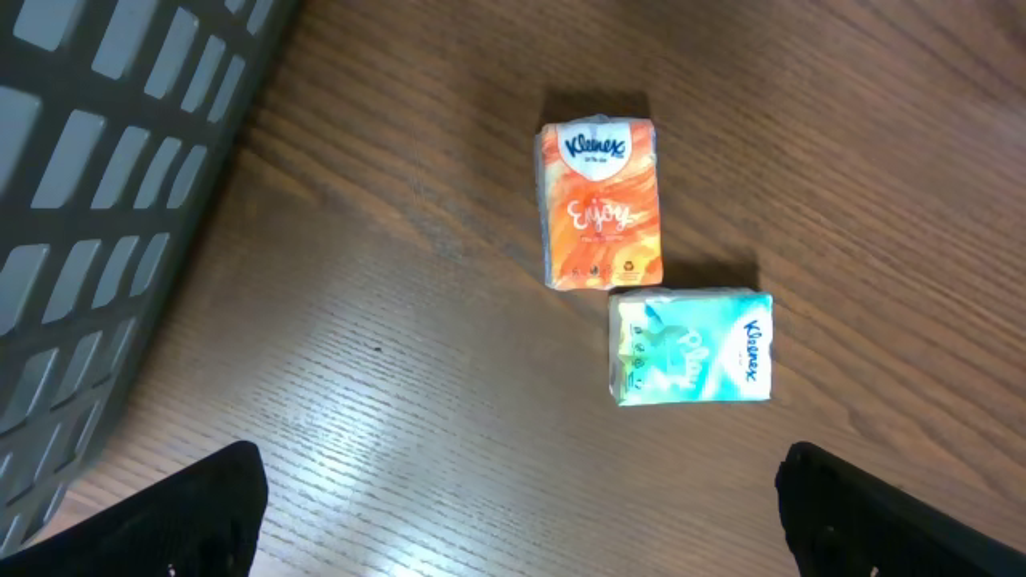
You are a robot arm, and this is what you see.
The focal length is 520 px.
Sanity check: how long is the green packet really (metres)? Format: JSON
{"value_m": 0.074}
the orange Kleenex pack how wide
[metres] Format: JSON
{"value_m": 0.053}
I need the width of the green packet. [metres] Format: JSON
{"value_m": 0.051}
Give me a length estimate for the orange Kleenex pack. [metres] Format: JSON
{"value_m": 0.076}
